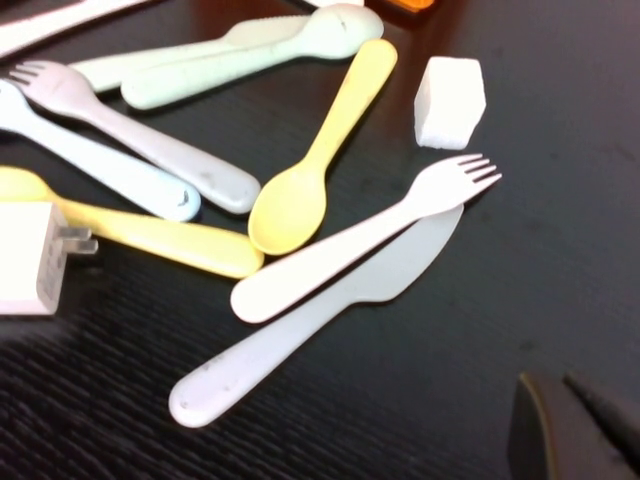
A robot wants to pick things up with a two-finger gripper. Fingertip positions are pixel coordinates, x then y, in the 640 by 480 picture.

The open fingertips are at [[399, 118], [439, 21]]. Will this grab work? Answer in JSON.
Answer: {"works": false, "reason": "slips"}

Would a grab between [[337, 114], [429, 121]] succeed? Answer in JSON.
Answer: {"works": false, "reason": "finger_hits_object"}

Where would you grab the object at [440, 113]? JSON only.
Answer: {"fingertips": [[397, 112], [487, 119]]}

